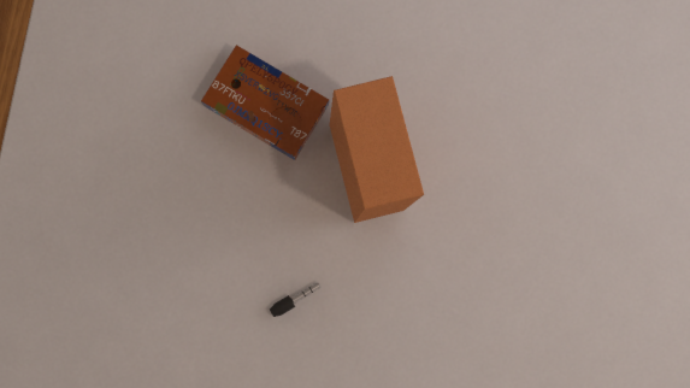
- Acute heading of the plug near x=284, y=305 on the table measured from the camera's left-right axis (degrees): 31 degrees
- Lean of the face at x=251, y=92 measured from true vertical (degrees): 90 degrees
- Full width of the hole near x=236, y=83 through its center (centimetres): 1 cm
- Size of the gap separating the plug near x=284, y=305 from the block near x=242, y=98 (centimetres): 12 cm
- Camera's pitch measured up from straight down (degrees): 6 degrees
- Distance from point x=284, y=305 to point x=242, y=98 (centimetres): 20 cm
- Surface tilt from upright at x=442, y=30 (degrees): 90 degrees
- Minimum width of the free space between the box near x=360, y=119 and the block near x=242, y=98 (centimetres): 1 cm
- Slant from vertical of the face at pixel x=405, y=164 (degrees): 90 degrees
